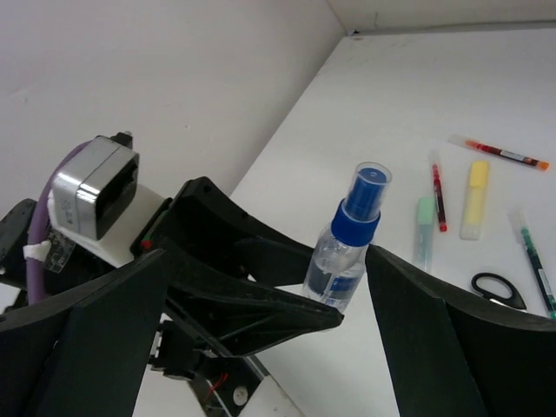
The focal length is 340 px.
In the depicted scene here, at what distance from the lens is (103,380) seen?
0.093 metres

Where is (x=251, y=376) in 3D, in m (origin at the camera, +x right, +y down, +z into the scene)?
(-0.045, 0.268, 0.552)

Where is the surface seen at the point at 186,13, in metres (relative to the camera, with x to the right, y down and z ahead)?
(-0.187, -0.396, 0.681)

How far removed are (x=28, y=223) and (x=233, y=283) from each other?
5.27 inches

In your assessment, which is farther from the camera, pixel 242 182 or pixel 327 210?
pixel 242 182

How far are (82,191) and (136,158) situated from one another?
0.036 meters

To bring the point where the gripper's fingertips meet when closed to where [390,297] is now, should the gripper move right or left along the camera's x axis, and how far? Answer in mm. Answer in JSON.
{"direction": "right", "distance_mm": 43}

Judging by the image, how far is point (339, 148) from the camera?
0.685 metres

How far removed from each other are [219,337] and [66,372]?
151 millimetres

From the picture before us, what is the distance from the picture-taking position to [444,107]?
1.898 ft

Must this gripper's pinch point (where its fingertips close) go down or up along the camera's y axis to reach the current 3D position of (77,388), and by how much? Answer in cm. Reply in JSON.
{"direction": "down", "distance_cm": 2.3}

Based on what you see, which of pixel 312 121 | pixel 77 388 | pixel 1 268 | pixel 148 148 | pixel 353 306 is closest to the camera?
pixel 77 388

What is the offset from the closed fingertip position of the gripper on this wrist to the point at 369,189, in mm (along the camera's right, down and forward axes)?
(46, -29, 6)

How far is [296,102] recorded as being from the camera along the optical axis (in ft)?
2.932

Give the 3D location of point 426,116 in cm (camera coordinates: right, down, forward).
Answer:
(25.4, -16.3, 59.1)

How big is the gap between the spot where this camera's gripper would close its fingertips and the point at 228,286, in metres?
0.065

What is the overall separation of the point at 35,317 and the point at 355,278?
0.155 meters

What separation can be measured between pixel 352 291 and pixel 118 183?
0.147 m

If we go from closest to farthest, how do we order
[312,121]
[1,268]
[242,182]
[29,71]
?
[1,268] → [29,71] → [312,121] → [242,182]

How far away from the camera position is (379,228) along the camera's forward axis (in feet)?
1.792

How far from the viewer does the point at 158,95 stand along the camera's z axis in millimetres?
702

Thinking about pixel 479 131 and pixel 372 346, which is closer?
pixel 372 346

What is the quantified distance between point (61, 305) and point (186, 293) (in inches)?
4.87

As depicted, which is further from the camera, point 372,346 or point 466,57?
point 466,57

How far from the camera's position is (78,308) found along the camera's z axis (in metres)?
0.083

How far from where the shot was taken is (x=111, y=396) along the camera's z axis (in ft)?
0.319

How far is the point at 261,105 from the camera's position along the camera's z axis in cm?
84.3
